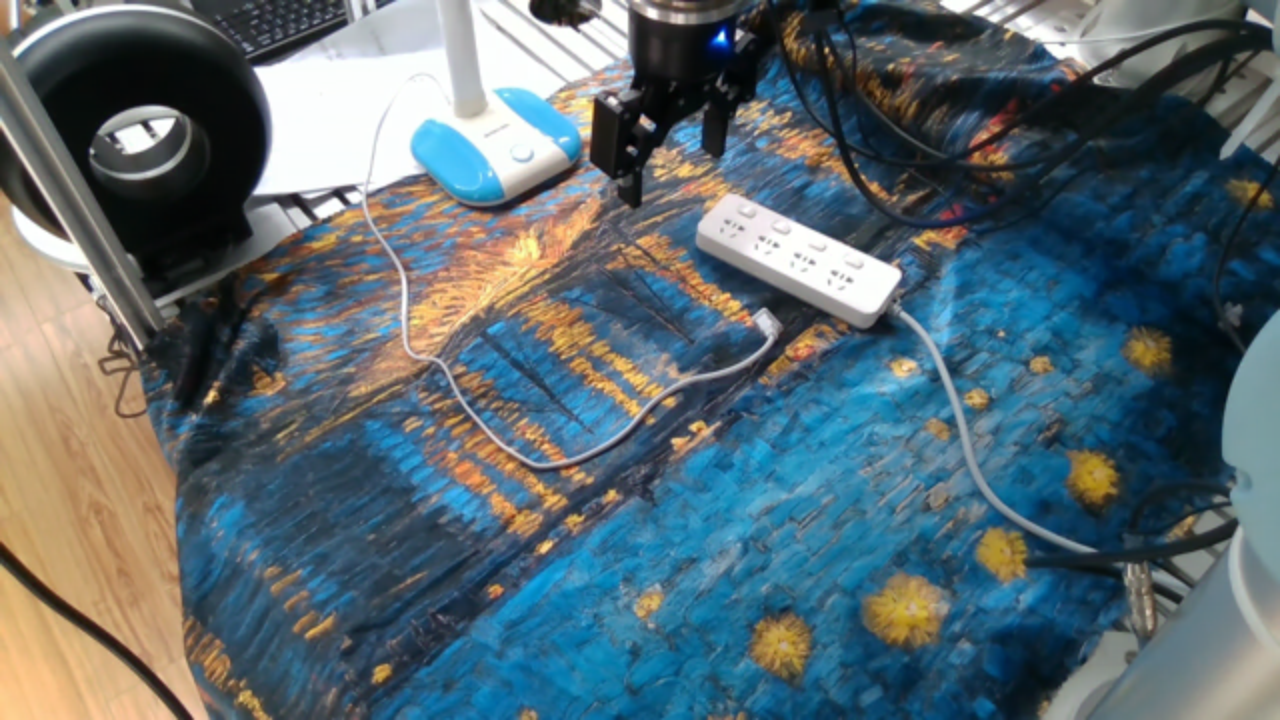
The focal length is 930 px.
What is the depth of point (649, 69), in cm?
63.4
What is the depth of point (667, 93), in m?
0.657
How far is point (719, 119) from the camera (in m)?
0.732
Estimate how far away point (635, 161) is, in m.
0.680
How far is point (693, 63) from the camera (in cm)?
62.2
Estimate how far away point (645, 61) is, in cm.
63.1
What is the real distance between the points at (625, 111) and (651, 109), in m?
0.030
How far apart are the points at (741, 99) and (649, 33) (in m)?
0.136
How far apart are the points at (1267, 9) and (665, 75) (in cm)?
35.9
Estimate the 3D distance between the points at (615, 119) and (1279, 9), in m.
0.389
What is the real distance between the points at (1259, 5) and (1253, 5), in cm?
0.5
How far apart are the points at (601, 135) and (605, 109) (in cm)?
2.2
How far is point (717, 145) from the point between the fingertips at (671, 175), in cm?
4.6
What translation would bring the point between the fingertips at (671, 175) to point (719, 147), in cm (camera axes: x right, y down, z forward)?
3.9, -2.4, 0.5
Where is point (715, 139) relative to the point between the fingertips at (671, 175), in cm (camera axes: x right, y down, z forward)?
3.6, -3.0, 0.4
